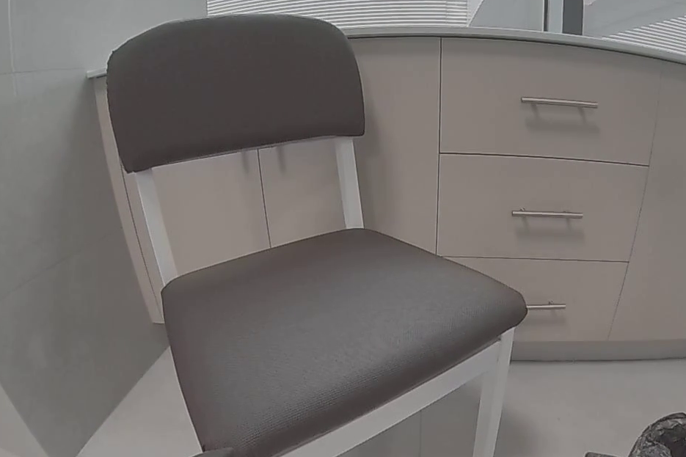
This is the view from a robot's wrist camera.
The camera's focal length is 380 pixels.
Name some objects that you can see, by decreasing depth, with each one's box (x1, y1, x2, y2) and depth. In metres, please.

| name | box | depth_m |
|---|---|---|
| beige drawer cabinet | [455, 258, 626, 342] | 0.854 |
| beige drawer cabinet | [437, 154, 646, 261] | 0.768 |
| beige drawer cabinet | [440, 38, 661, 164] | 0.670 |

